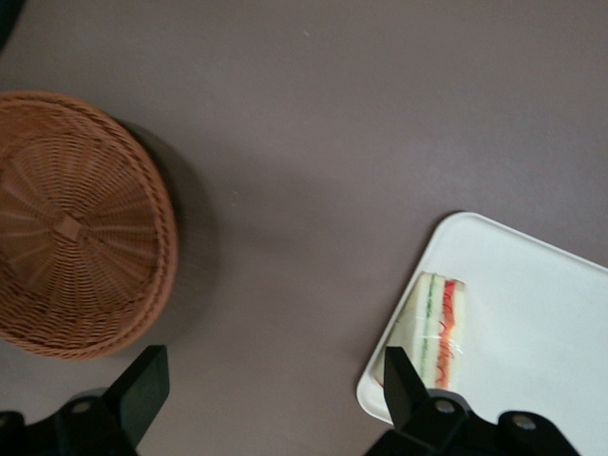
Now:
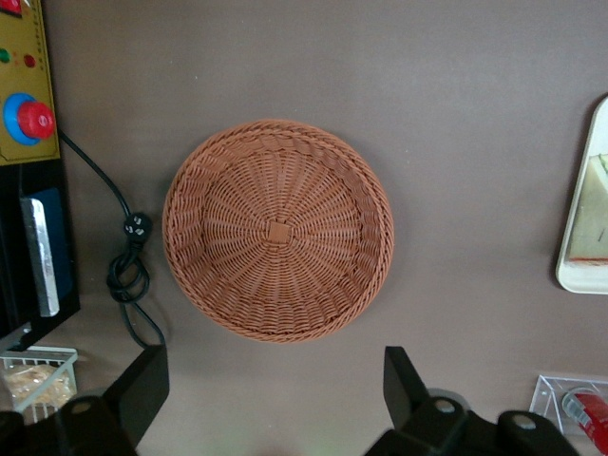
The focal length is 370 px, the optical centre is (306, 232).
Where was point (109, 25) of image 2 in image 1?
out of view
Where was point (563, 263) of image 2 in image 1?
[367, 377]
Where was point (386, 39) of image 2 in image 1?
[245, 62]
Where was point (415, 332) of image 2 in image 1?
[195, 395]
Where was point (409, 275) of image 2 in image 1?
[204, 328]
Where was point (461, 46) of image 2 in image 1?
[321, 100]
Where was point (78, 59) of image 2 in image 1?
out of view
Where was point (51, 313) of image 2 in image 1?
out of view
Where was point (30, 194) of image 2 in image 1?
out of view
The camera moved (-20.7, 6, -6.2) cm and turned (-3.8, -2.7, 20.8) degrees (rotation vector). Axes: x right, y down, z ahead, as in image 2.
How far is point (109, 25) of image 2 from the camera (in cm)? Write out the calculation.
Same point in image 1: out of view, so can't triangulate
Depth by eye ≈ 45.5 cm
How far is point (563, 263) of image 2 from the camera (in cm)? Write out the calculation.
Same point in image 1: (367, 377)
Lens distortion: small
Without the rotation = (367, 377) rotated by (3.8, 2.7, -20.8) degrees = (426, 318)
Disparity in x = 426 − 563 = -137 px
Pixels from centre = 426 − 306 = 120 px
Depth = (focal length × move right − pixels from centre × move ahead) / disparity = (370 × (-20.7) − 120 × (-6.2)) / (-137) = (-7659 − (-744)) / (-137) = -6915 / (-137) = 50.5 cm
